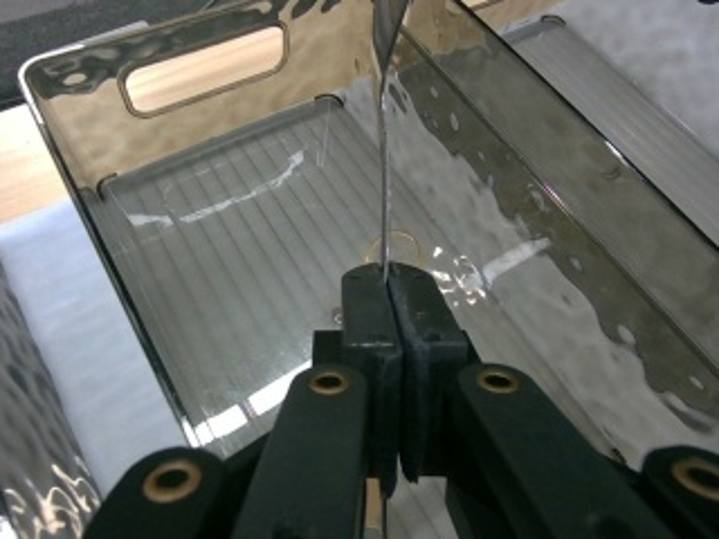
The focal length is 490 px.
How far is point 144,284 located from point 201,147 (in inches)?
3.40

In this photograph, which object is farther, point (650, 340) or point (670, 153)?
point (670, 153)

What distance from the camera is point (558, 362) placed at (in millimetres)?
226

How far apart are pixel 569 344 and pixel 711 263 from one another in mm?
61

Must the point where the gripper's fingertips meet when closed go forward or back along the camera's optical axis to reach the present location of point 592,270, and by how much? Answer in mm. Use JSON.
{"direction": "forward", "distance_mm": 71}

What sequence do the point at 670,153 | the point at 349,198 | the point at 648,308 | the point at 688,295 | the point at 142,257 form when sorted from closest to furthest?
the point at 648,308
the point at 688,295
the point at 142,257
the point at 349,198
the point at 670,153

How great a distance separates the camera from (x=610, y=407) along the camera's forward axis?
0.21 metres

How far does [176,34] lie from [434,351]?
0.646 ft

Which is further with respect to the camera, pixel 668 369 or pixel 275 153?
pixel 275 153

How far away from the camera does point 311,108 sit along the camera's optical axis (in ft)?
0.95

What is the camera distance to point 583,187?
0.22 metres

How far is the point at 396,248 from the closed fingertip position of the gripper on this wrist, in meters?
0.14

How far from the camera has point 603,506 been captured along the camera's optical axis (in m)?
0.05

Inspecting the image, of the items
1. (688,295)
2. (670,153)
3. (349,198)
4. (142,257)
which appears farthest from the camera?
(670,153)

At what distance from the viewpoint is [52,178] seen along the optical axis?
258 mm

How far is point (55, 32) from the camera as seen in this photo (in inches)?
47.12

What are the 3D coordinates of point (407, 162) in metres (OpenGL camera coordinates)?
(0.026, 0.057, -0.263)

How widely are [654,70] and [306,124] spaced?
0.756 ft

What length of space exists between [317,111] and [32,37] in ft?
4.22

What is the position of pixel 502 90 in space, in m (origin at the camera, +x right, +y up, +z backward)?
(0.067, 0.085, -0.233)

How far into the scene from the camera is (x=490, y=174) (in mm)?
210

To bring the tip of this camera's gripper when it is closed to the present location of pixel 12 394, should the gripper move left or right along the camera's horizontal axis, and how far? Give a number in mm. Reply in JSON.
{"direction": "left", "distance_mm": 121}

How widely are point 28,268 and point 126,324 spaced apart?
57 mm

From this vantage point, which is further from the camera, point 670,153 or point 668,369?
point 670,153

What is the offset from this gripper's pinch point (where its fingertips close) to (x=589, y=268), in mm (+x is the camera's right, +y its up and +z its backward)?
(80, 8, -71)

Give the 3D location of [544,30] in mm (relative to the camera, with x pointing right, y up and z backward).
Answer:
(132, 171, -352)

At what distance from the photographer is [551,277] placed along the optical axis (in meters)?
0.20
